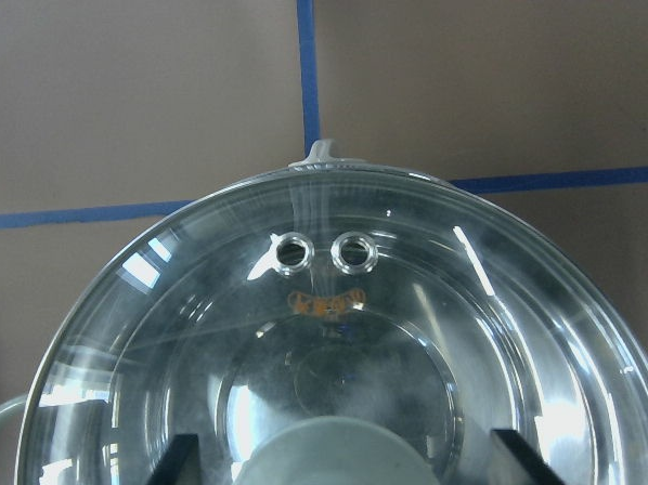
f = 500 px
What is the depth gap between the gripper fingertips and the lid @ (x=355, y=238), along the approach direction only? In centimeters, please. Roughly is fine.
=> 4
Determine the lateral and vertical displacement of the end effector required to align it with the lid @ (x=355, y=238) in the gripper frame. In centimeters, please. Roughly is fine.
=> right: 1 and up: 6
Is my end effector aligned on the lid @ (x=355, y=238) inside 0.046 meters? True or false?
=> false
